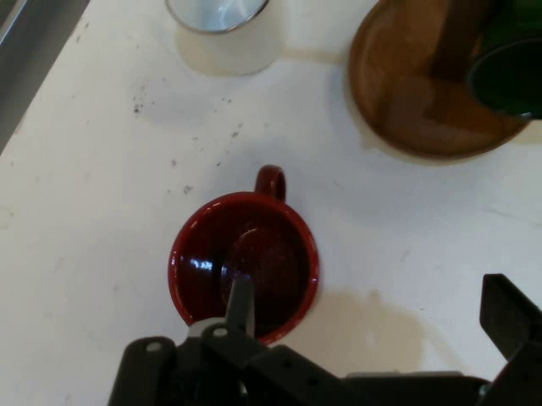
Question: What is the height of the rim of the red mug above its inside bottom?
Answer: 8.8 cm

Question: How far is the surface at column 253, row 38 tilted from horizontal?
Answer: 85°

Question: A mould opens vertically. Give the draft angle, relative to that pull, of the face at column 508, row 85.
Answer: 61°

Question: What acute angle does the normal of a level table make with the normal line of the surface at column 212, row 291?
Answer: 86°

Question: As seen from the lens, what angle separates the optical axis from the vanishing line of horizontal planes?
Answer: 73°

